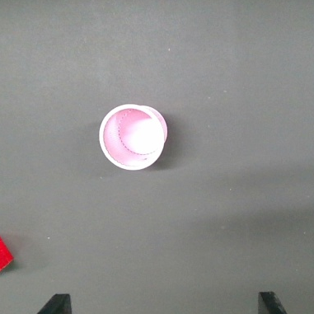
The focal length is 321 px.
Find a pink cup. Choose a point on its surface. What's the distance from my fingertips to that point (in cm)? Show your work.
Where the fingertips would meet: pixel (166, 313), depth ≈ 16.4 cm
Pink cup: pixel (133, 137), depth ≈ 53.3 cm
Ahead = object depth − fingertip depth = 53.3 − 16.4 = 36.9 cm
Right of the fingertips ≈ -7.7 cm
Down from the fingertips ≈ -15.5 cm
Distance = √(ahead² + right² + down²) = √(36.9² + (-7.7)² + (-15.5)²) = 40.8 cm
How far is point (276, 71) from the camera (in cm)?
50.4
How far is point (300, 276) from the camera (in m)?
0.604
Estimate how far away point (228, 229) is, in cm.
58.1
